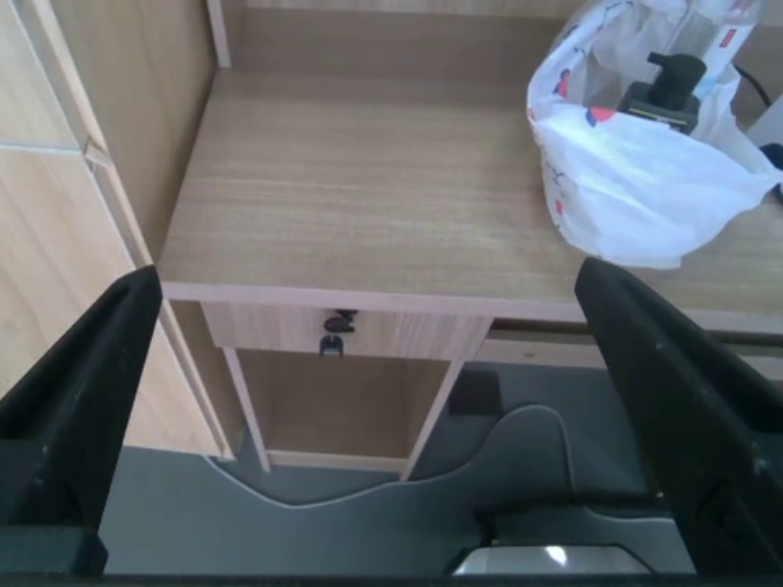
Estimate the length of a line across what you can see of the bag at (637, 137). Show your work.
Real span ≈ 24.0 cm
Endpoints: (562, 33), (711, 239)
Apparent span = √((711 - 562)² + (239 - 33)²) = 254 px
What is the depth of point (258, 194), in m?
0.55
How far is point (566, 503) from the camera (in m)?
1.07
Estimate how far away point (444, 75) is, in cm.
66.0
